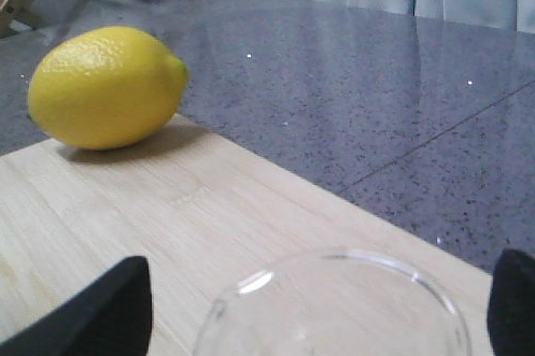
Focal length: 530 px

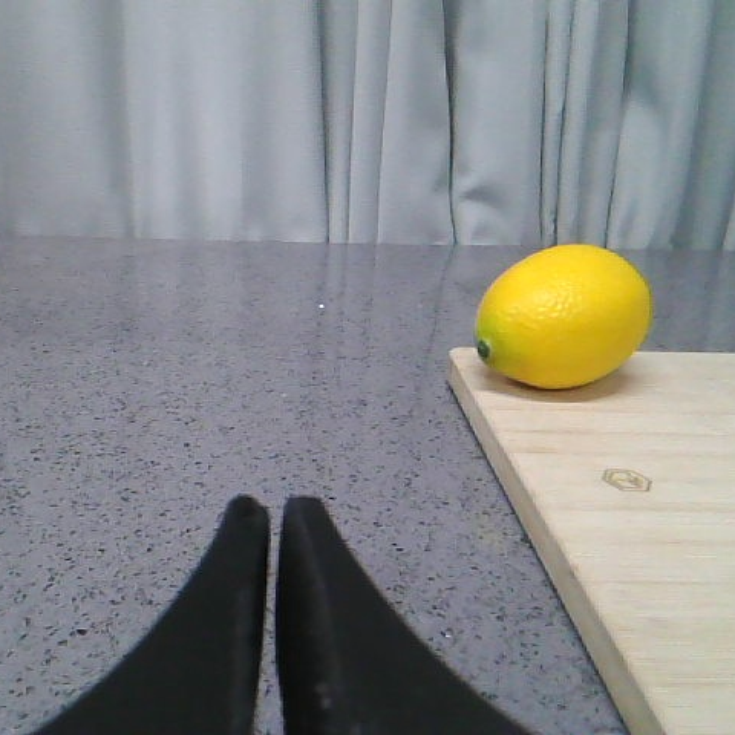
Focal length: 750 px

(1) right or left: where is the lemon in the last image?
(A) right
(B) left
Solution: A
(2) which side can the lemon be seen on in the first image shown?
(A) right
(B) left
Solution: B
